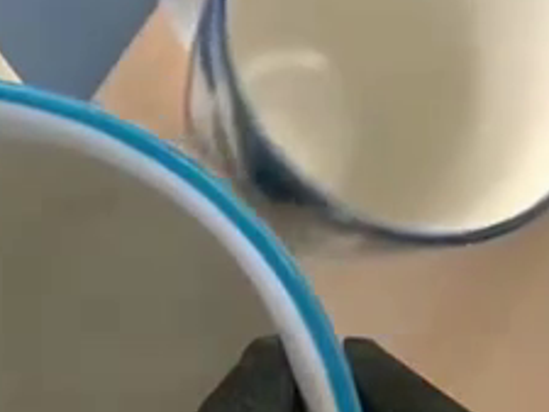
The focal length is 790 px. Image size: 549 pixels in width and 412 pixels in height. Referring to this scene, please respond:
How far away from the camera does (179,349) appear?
129 millimetres

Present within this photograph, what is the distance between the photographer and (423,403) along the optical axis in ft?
0.273

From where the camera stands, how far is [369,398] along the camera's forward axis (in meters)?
0.085

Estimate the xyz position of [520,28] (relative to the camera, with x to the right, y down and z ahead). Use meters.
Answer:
(0.057, -0.042, 0.188)

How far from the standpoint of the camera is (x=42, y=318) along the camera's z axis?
0.130 metres

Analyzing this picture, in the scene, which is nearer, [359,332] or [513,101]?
[513,101]

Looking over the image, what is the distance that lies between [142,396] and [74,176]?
0.042 metres

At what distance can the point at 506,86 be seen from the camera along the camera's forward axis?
0.633 feet

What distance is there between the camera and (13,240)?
0.122 metres

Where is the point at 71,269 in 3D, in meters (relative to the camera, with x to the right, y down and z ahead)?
(-0.033, 0.010, 0.126)

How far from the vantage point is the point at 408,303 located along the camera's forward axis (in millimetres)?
279

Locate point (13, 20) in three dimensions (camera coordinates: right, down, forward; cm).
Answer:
(-10.1, -7.1, 30.3)

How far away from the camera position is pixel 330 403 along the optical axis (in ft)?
0.274

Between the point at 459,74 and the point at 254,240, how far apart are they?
0.133m

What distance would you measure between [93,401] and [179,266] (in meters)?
0.030

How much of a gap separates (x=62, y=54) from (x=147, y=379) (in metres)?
0.205

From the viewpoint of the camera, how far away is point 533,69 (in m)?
0.187

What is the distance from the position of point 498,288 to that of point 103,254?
7.78 inches

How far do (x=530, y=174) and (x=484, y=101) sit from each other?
2.7cm
